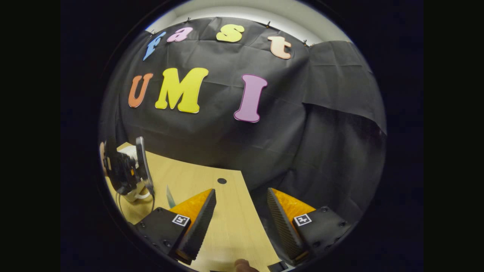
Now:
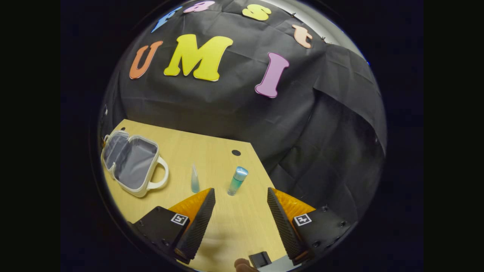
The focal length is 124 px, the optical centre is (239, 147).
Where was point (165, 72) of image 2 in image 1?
[156, 105]
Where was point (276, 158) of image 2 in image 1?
[272, 184]
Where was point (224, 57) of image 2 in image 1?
[201, 88]
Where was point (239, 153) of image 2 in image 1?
[224, 181]
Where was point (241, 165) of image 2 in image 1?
[224, 192]
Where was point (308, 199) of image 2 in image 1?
hidden
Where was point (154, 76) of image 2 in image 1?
[148, 108]
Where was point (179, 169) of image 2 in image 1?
[163, 193]
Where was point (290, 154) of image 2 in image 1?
[288, 178]
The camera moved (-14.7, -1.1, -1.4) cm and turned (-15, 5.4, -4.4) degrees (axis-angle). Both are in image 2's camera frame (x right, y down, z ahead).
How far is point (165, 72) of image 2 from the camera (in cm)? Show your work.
In image 1: (156, 105)
Lens distortion: too large to triangulate
Estimated depth: about 46.4 cm
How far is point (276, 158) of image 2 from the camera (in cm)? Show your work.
In image 1: (272, 184)
Lens distortion: too large to triangulate
Estimated depth: about 99.8 cm
